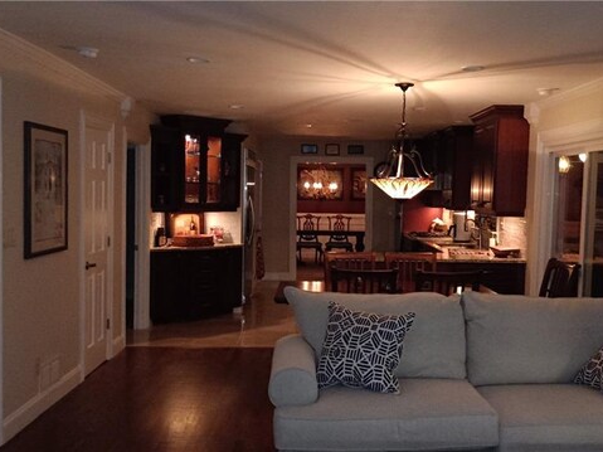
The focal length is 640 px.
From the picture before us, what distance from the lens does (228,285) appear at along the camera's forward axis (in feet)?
25.0

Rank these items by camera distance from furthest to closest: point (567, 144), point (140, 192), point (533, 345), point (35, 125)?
point (140, 192) → point (567, 144) → point (35, 125) → point (533, 345)

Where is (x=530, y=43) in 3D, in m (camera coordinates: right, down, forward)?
(1.27, -1.02, 3.51)

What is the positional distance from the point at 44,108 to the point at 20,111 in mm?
349

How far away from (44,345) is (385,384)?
95.5 inches

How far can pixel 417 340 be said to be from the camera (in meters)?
3.51

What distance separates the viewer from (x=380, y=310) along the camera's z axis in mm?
3555

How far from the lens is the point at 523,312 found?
11.7 feet

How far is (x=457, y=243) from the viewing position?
27.3 feet

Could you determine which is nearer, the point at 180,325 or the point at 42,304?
the point at 42,304

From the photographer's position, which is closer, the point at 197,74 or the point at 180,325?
the point at 197,74

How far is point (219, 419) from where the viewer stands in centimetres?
419

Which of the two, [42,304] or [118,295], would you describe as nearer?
[42,304]

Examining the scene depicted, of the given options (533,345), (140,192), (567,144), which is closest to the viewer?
(533,345)

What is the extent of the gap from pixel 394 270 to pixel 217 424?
1539 millimetres

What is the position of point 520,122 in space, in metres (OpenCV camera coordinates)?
(2.11, -1.00, 6.10)

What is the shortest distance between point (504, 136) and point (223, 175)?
3313 millimetres

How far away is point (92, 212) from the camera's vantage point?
17.2 ft

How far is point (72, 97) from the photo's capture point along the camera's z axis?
4.71m

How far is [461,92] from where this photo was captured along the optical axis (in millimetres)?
5259

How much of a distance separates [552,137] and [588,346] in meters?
2.55

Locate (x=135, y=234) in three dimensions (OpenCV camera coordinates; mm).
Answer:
(-1758, 94, 6862)

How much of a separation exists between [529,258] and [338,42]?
3.39 metres
